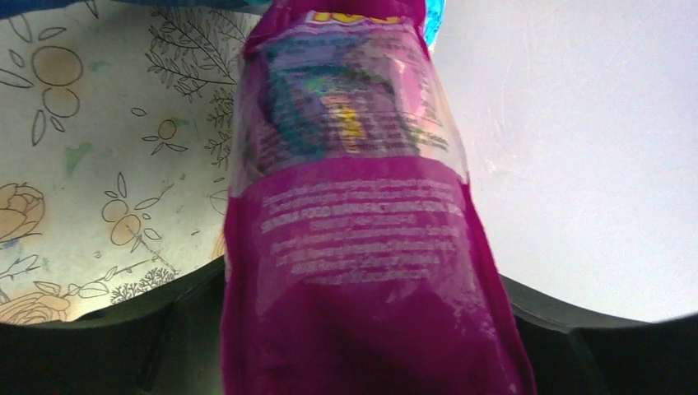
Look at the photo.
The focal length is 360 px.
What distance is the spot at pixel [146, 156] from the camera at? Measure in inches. That's 5in.
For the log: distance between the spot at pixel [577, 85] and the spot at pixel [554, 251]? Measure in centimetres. Just about 30cm.
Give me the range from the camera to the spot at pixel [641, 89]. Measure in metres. Looks like 0.58m.
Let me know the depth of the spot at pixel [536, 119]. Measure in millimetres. 634mm or so.
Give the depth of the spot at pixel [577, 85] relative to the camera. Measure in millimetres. 603mm.
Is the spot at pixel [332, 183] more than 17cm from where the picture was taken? no
